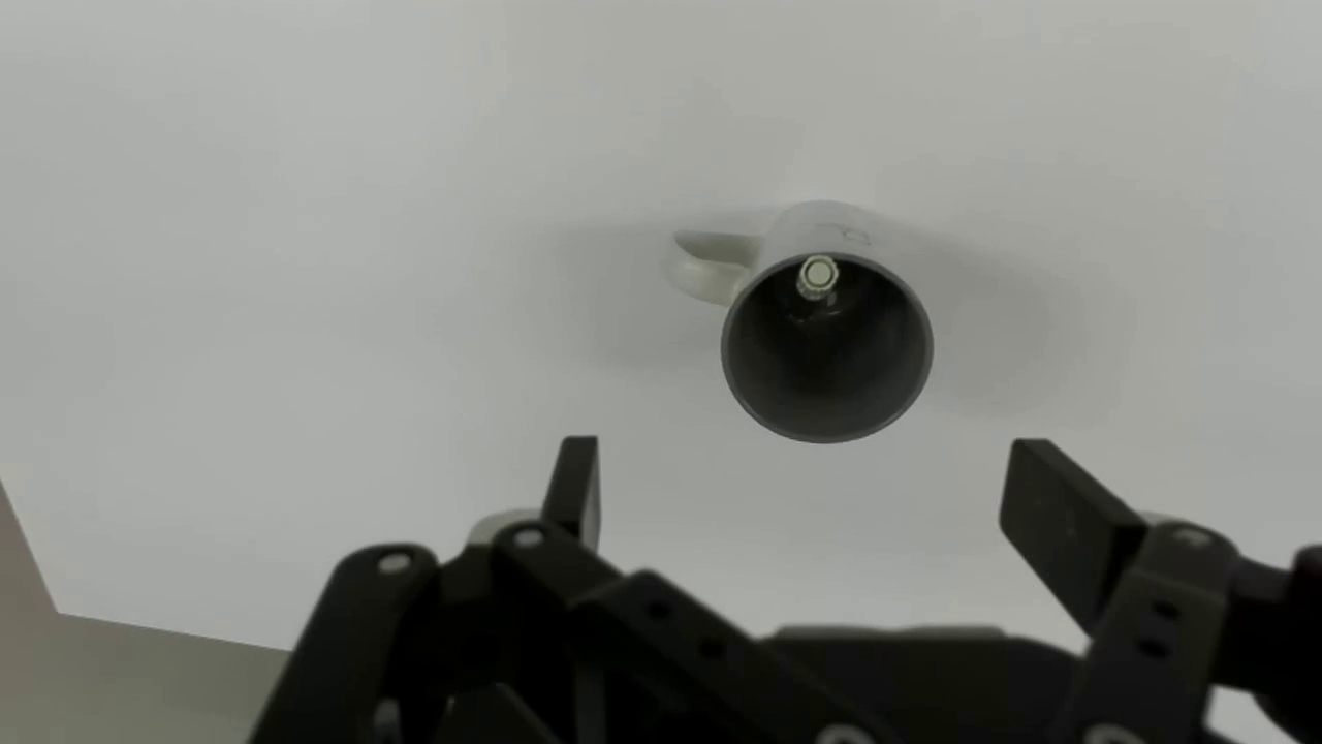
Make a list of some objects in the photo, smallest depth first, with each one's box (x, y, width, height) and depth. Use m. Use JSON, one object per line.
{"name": "silver metal bolt", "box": [796, 255, 43, 46], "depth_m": 0.282}
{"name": "white mug", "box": [664, 202, 270, 241], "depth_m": 0.403}

